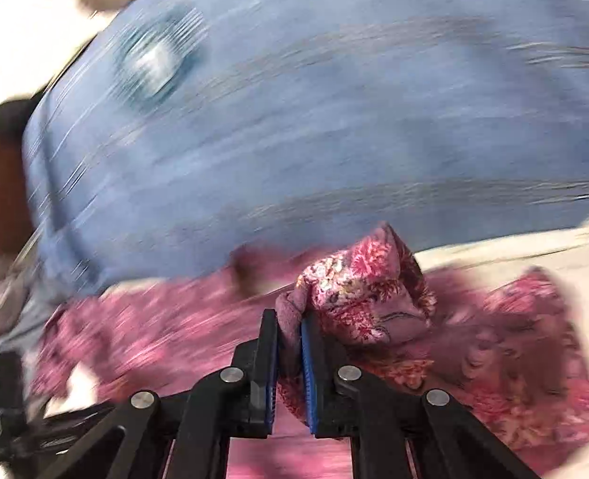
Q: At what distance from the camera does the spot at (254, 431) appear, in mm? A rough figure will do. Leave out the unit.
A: 67
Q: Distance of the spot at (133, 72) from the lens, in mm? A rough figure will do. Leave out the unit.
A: 294
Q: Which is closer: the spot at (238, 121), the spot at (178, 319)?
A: spot at (238, 121)
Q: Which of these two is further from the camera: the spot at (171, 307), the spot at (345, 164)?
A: spot at (171, 307)
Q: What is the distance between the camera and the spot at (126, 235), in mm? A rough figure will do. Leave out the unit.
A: 413
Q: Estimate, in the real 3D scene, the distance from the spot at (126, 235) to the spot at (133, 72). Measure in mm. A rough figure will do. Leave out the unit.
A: 252
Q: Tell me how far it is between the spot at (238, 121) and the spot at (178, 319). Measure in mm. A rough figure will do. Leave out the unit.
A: 251
